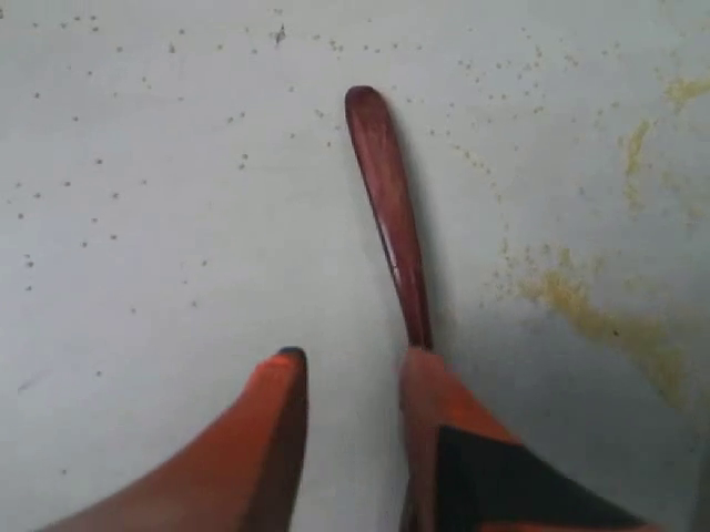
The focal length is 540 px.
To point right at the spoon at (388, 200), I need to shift 10 mm to the right and 24 mm up.
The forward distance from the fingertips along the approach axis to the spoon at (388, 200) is 65 mm.
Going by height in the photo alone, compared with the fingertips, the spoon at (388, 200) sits higher.
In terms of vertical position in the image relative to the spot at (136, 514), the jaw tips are further up.
